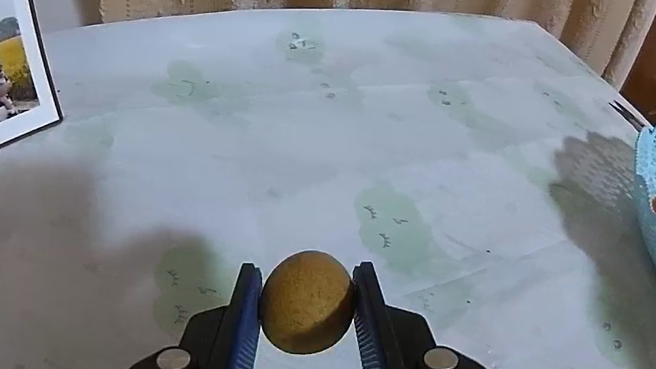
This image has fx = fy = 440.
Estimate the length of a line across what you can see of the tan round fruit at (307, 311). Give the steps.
Physical span ≈ 2.9 cm
Edges: (307, 250), (307, 355)
Span in pixels = 355 − 250 = 105 px
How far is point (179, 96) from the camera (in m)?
0.335
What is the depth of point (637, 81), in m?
1.324
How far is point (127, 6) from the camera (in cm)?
58.4
